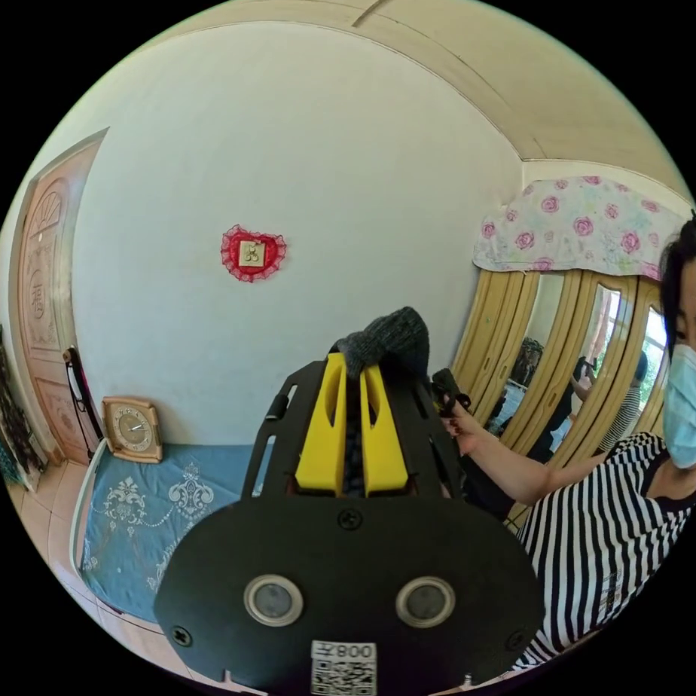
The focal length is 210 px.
the spot at (182,264) range from camera ... 67.6 cm
the spot at (251,424) depth value ... 106.0 cm
the spot at (270,312) to the spot at (251,424) straight line ... 63.0 cm
distance between the spot at (381,178) and the spot at (257,362) ... 107.2 cm
distance from camera to the spot at (406,197) ... 91.0 cm
depth of the spot at (270,312) ... 89.9 cm
depth reading for the spot at (381,178) ... 83.0 cm
